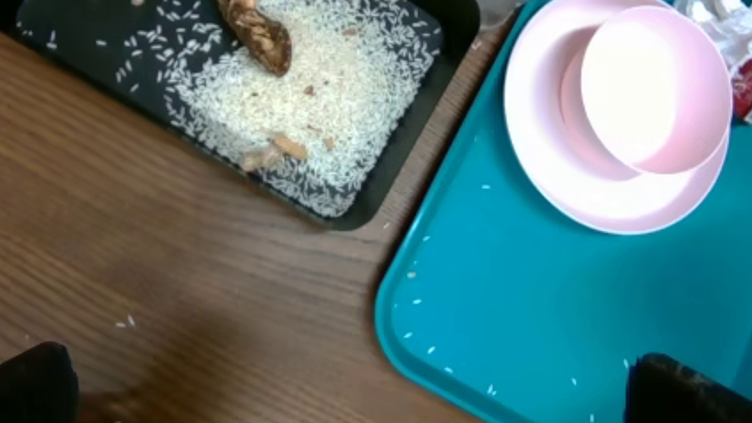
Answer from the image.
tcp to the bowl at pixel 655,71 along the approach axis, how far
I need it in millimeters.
351 millimeters
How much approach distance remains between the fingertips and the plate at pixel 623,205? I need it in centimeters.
29.6 centimeters
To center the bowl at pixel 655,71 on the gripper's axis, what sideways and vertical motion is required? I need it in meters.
right 0.226 meters, down 0.050 meters
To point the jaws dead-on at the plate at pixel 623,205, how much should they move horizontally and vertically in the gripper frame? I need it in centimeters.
right 19.6 centimeters, down 13.4 centimeters
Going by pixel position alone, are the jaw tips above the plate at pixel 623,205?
no
